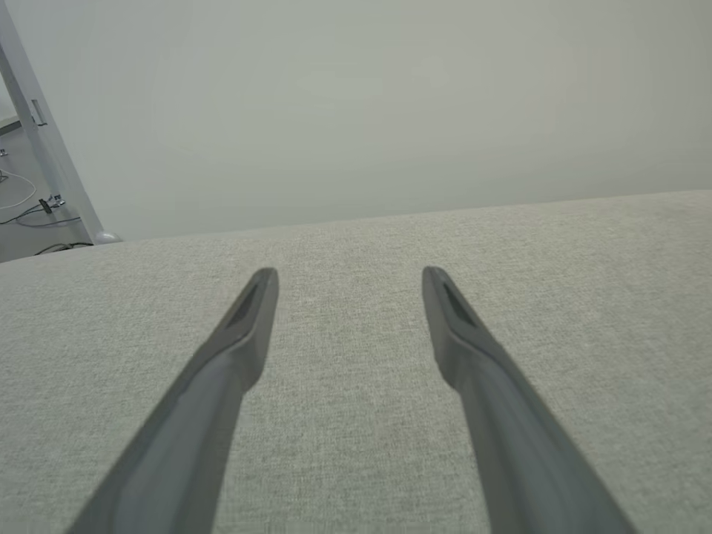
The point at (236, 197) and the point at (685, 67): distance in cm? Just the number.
67.6

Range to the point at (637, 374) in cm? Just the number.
18.3

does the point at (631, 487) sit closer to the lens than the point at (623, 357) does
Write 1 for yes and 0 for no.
1

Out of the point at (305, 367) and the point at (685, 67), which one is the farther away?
point at (685, 67)

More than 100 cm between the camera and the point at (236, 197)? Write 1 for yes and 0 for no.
0

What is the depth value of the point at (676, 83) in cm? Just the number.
51.1

